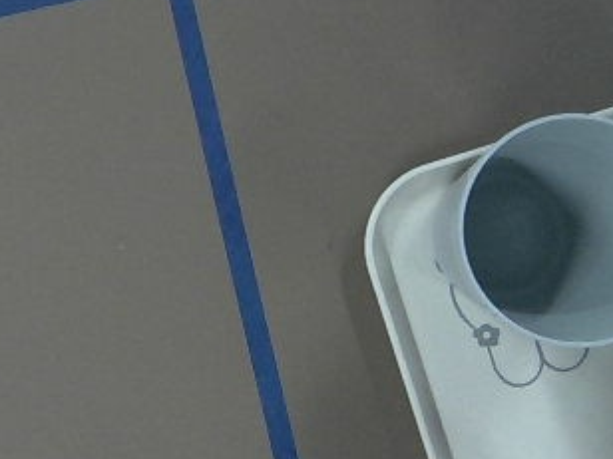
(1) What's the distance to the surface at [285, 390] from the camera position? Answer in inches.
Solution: 15.3
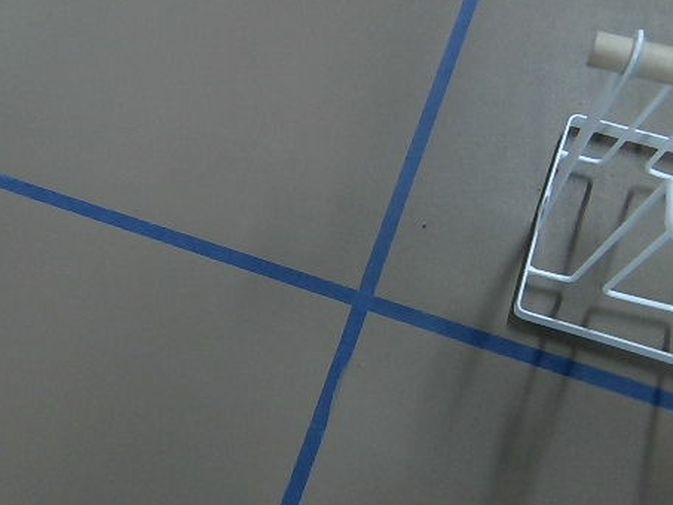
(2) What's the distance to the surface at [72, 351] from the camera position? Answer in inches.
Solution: 16.9
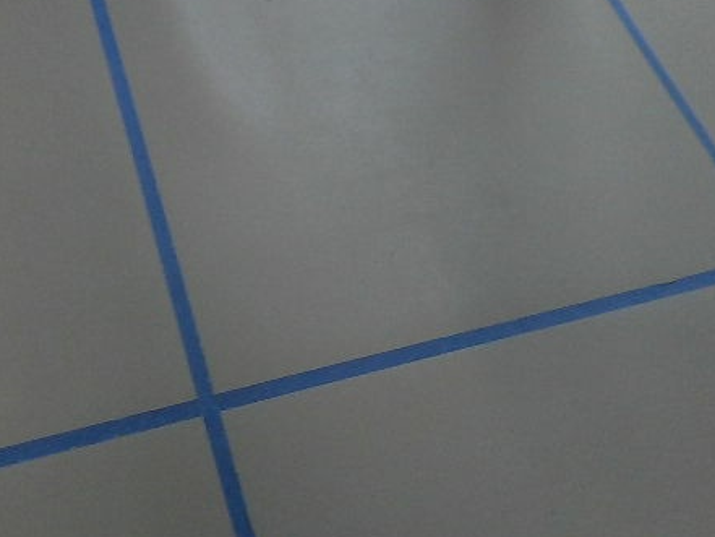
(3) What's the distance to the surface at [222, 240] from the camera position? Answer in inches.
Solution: 17.8
